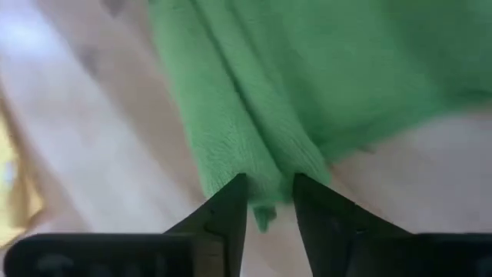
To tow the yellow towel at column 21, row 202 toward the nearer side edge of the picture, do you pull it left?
Yes.
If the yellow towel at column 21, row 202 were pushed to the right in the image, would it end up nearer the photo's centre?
Yes.
